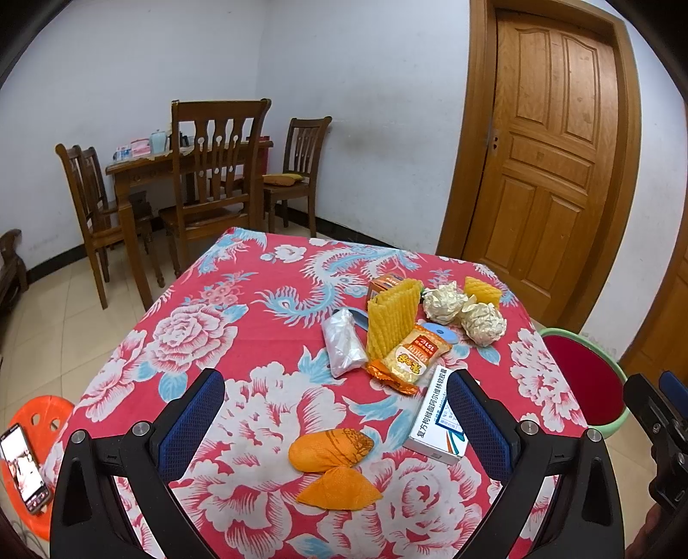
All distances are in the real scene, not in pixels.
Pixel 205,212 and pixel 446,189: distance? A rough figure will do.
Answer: 48 in
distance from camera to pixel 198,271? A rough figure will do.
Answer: 15 in
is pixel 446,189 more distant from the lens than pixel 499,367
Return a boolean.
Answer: True
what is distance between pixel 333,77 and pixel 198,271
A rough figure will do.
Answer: 73 in
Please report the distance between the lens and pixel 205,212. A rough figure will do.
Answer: 40 in
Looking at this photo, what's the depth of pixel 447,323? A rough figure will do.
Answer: 13 in
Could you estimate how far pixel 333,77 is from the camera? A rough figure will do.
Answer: 57 in
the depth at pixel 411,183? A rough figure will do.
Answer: 56 in
